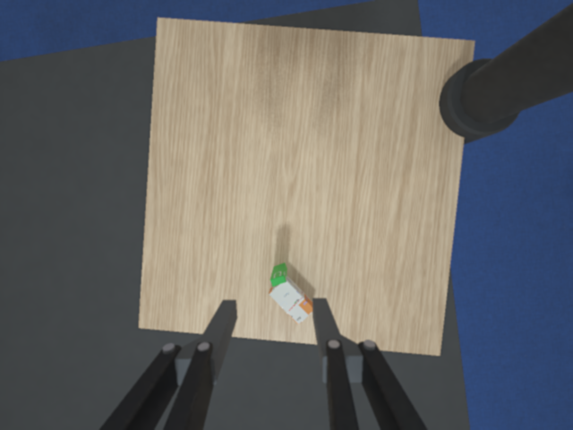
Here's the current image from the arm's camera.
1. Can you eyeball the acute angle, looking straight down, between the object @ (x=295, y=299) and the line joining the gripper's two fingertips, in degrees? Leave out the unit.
48
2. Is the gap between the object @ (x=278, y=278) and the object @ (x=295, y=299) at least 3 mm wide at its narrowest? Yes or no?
yes
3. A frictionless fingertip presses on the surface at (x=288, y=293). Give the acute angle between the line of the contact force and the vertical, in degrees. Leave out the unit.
0
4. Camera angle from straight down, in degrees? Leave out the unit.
2
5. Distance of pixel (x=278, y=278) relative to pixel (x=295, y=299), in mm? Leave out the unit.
55
